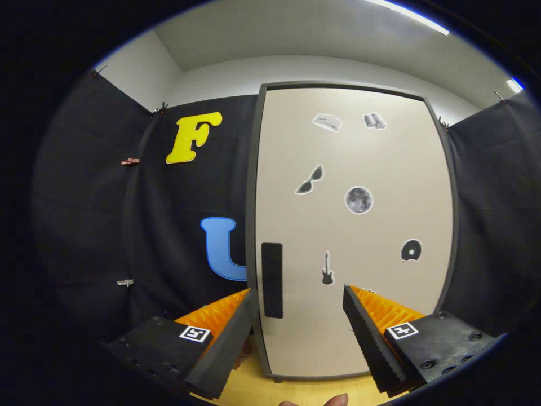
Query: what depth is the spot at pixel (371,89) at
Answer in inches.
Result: 10.7 inches.
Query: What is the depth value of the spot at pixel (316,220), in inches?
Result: 10.5 inches.
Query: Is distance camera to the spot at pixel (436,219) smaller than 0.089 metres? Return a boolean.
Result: False
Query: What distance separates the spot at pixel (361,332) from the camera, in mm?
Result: 76 millimetres.
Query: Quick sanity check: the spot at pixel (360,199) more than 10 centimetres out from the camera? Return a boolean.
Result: True
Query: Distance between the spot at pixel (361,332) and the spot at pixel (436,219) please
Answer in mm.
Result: 272 millimetres.
